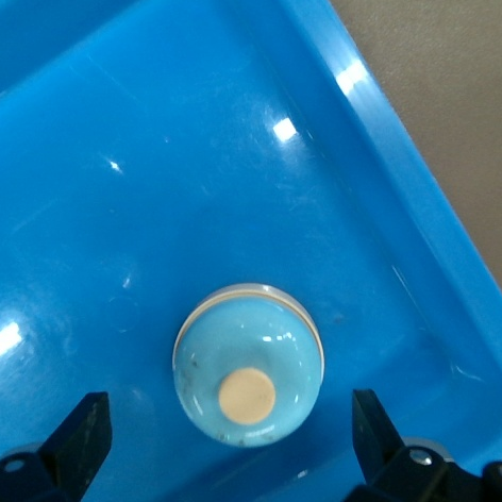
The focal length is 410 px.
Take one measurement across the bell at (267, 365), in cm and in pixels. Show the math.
Real span ≈ 6.0 cm
Endpoints: (172, 365), (323, 365)
Span in pixels = 323 − 172 = 151 px
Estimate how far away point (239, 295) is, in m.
0.169
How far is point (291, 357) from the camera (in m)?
0.153
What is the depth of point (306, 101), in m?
0.168
